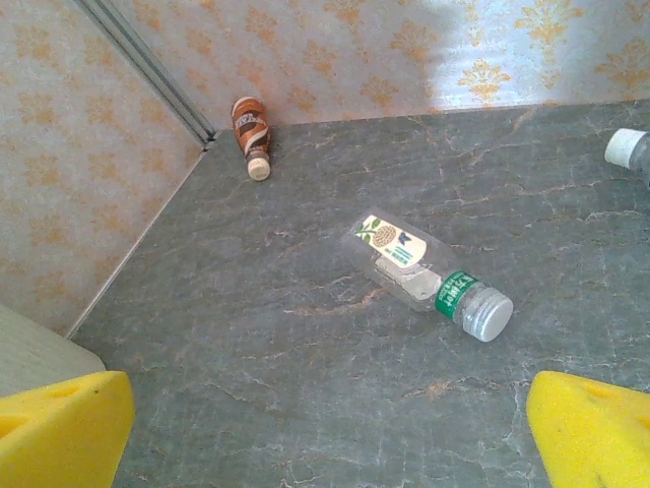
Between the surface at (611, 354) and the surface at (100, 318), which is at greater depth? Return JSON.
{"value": "surface at (100, 318)"}
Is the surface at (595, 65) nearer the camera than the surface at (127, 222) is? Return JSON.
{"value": true}
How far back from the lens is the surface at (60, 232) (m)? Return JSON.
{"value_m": 0.656}
